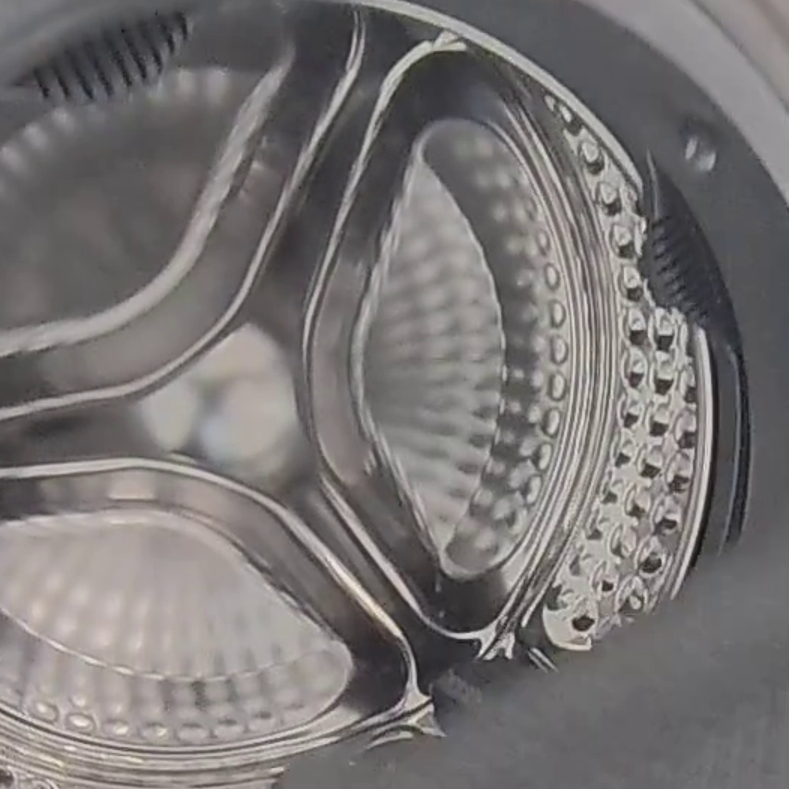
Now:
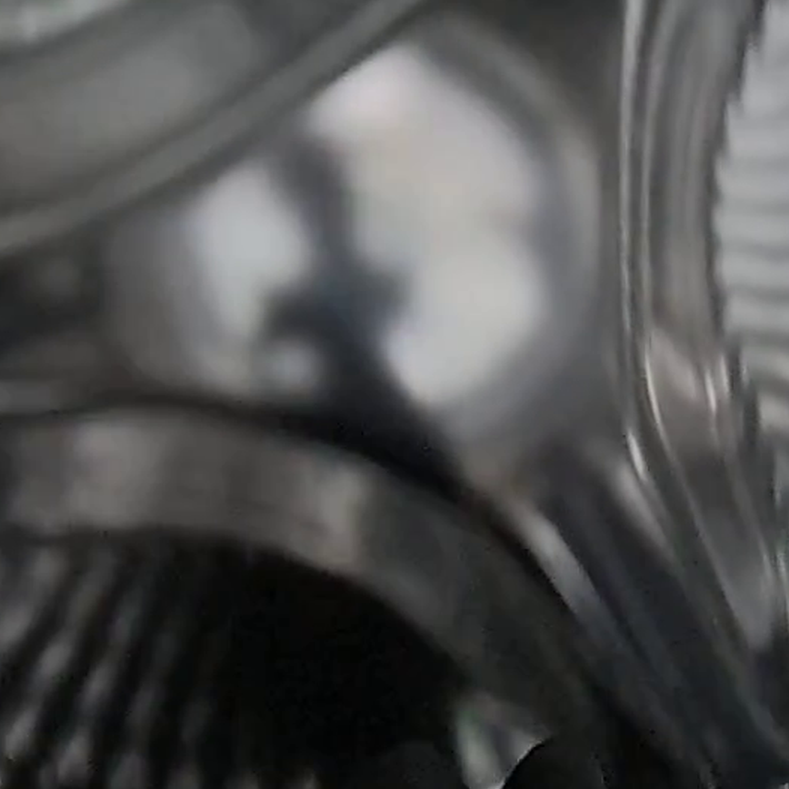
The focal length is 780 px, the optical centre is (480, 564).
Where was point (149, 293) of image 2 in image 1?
[132, 422]
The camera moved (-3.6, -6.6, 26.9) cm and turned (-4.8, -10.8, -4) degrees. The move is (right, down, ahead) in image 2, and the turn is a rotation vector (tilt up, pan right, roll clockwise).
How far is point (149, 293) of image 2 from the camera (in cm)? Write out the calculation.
In image 1: (132, 422)
Lens distortion: too large to triangulate
Depth by eye ≈ 14.7 cm
